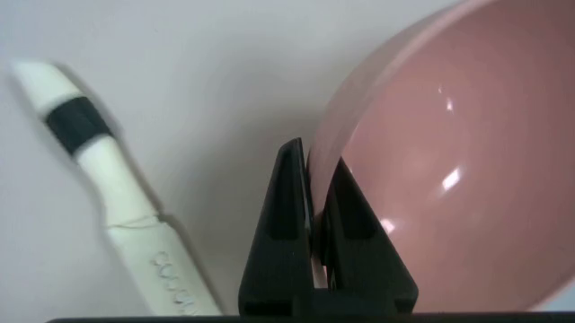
Looking at the surface at (111, 213) and the bowl at (449, 170), the one further back is the bowl at (449, 170).
Comparing how far the white handle at (118, 206) and the surface at (199, 100) are from the camera, the nearer is the white handle at (118, 206).
Relative to the camera, the surface at (473, 273) sits at a depth of 14.4 centimeters.
